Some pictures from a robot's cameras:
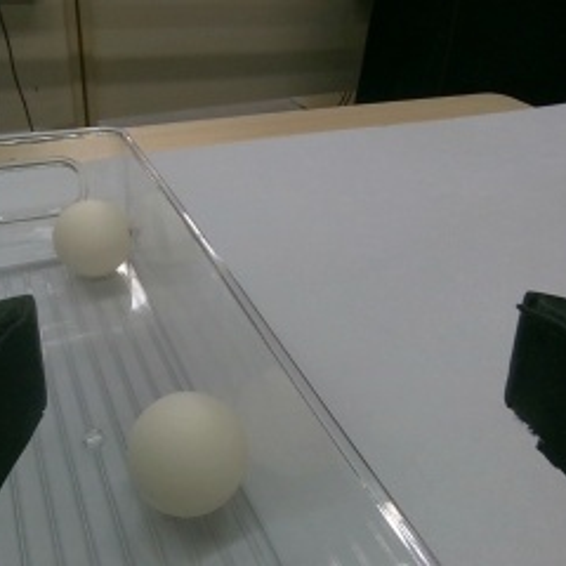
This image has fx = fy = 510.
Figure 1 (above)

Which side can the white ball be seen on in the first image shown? Left.
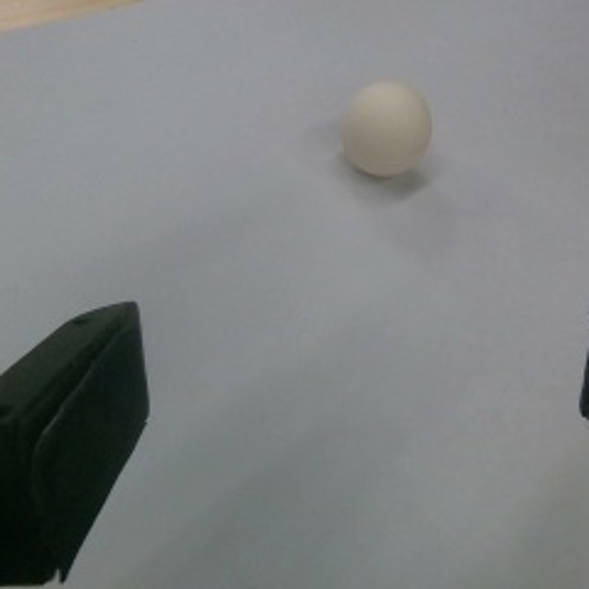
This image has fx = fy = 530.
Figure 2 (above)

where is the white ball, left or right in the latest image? Right.
